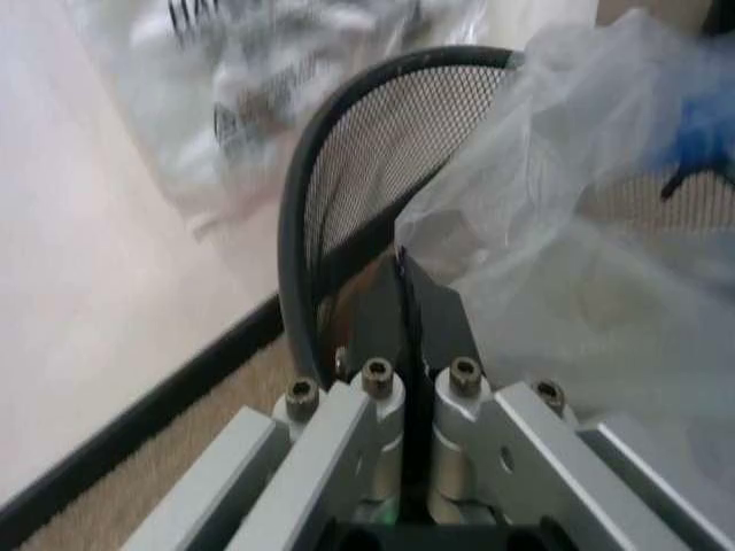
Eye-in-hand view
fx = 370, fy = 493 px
Input: Depth to the spot at (246, 103), please. [mm] Just the number.
Output: 305
Input: 200 millimetres — is the spot at (255, 131) closer than that to the camera?
Output: No
Input: Which one is closer up, the spot at (86, 254) or the spot at (211, 129)?
Output: spot at (211, 129)
Input: From the camera's point of view, is the spot at (45, 475) or the spot at (271, 193) farther away?
Output: spot at (45, 475)
